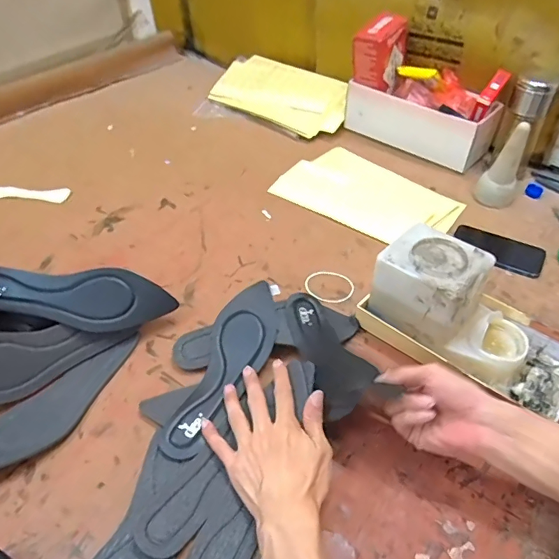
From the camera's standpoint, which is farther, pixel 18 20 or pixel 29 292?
pixel 18 20

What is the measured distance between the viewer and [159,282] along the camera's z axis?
2.271 feet

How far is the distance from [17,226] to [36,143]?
0.282m

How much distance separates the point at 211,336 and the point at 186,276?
0.528 feet

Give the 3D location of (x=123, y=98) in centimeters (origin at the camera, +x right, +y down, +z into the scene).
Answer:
(-36.7, -42.2, 116.1)

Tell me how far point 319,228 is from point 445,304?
1.071 feet

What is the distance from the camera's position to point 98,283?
583mm

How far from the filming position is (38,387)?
55.4 centimetres

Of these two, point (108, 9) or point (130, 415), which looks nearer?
point (130, 415)

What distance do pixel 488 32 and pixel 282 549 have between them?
35.63 inches

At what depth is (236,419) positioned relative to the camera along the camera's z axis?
483mm

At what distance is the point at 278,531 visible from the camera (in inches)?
14.33

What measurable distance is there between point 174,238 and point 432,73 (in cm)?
56.1

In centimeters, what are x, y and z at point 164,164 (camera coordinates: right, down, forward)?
(-22.1, -21.7, 92.8)

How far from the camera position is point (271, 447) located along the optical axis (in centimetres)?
43.5

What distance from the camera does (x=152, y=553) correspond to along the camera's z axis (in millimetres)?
392

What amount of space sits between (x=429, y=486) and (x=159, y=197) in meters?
0.656

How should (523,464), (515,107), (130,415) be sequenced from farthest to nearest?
1. (515,107)
2. (130,415)
3. (523,464)

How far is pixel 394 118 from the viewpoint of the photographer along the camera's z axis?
906 millimetres

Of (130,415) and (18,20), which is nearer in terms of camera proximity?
(130,415)

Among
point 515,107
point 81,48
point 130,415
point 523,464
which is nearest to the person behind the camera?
point 523,464

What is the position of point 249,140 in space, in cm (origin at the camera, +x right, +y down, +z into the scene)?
(-5.9, -28.6, 99.2)

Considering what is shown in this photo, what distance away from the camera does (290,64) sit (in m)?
1.143
